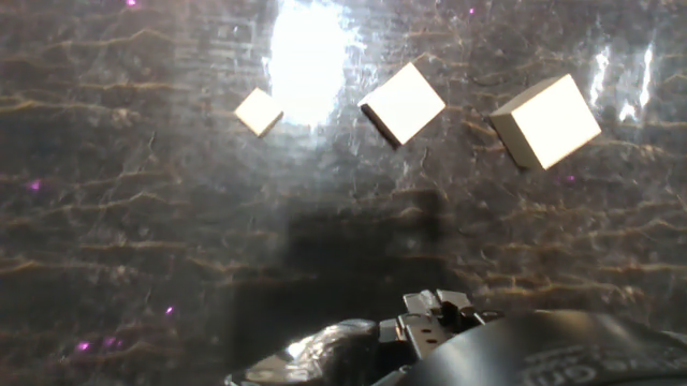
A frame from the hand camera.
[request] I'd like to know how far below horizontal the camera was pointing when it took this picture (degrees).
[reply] about 82°
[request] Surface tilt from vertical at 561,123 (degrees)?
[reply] about 89°
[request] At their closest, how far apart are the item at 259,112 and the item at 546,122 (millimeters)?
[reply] about 195 mm
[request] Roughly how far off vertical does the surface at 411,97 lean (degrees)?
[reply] about 89°
